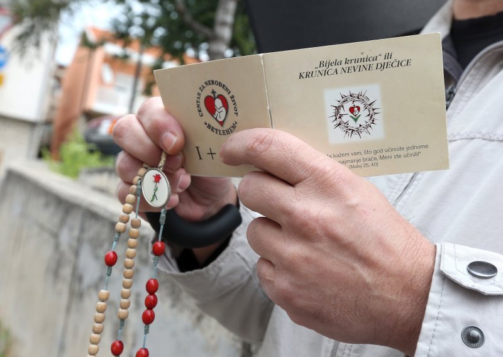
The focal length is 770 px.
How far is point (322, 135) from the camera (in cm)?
47.5
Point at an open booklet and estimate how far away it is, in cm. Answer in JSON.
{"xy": [318, 104], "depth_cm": 47.0}
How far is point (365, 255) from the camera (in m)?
0.442
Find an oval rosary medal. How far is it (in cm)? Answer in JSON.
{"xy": [156, 188], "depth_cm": 53.6}
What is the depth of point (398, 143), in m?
0.469
